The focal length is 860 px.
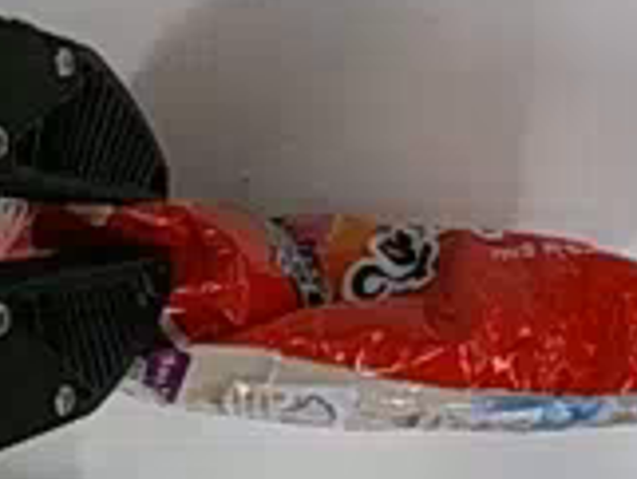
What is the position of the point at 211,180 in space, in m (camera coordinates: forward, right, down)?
(0.315, -0.037, -0.021)

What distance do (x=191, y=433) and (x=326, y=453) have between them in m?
0.071

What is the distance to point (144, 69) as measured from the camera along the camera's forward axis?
279 mm

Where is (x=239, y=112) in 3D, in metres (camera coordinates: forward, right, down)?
(0.295, -0.025, -0.043)

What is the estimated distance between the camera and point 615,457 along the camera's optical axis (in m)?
0.490

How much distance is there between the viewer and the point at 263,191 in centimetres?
32.0

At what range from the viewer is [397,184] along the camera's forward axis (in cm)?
32.6

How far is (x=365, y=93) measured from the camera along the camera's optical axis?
29.5 cm

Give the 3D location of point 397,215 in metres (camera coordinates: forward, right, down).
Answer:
(0.337, 0.032, -0.009)

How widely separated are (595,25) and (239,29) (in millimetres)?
120

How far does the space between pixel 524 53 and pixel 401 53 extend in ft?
0.142

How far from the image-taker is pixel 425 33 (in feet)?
0.923

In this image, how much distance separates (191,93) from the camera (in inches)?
11.31

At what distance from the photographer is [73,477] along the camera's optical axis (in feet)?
1.387

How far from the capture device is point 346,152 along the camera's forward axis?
0.312 meters

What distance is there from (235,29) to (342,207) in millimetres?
86
